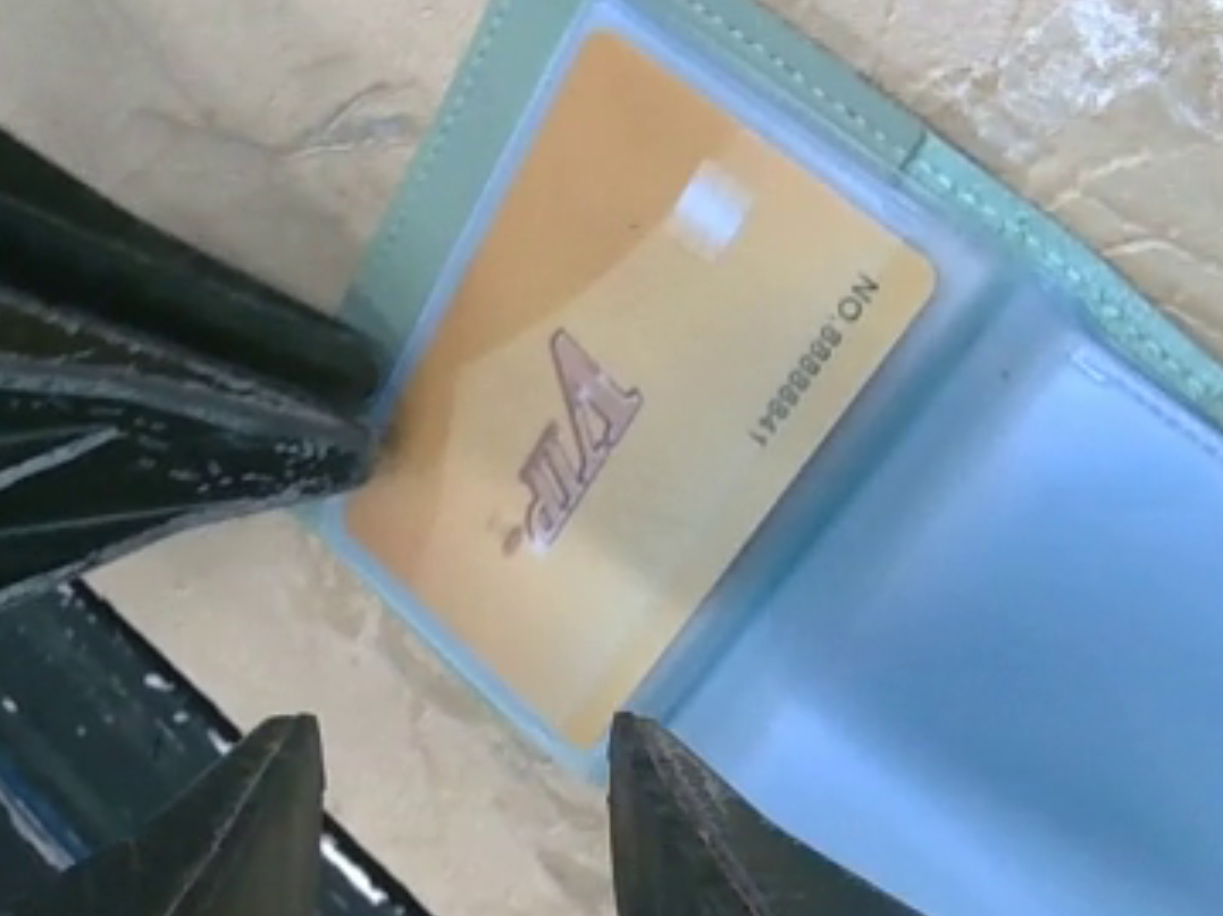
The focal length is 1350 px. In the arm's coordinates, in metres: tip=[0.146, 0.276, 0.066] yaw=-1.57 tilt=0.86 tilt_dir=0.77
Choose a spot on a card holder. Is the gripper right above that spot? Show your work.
Card holder: pixel (1061, 641)
Where the gripper would land: (672, 639)
Error right in the picture ≈ 0.049 m
Error up in the picture ≈ 0.011 m
Picture right, in the arm's axes = (cos(yaw), sin(yaw)) = (cos(-1.57), sin(-1.57)) = (0.001, -1.000)
Picture up, in the arm's axes = (-sin(yaw), cos(yaw)) = (1.000, 0.001)
Move = error right * picture right + error up * picture up = 0.049 * (0.001, -1.000) + 0.011 * (1.000, 0.001) = (0.011, -0.049) m
Goal = tip + move = (0.146, 0.276) + (0.011, -0.049) = (0.157, 0.227) m
Distance to move = sqrt(0.011^2 + (-0.049)^2) = 0.050 m
Lined up (within 0.02 m)? 0.050 >= 0.02, so no
